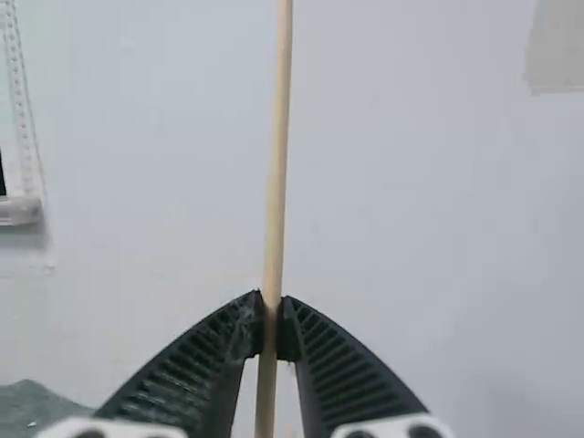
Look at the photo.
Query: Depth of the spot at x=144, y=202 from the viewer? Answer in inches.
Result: Around 16 in.
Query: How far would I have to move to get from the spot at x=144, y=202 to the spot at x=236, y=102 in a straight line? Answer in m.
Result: My estimate is 0.14 m.
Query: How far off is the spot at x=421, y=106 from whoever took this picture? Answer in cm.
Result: Maybe 30 cm.
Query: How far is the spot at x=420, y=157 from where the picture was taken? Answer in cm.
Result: It's 31 cm away.
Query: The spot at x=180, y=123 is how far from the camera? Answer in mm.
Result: Roughly 379 mm.
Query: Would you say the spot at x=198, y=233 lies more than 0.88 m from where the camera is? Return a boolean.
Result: False
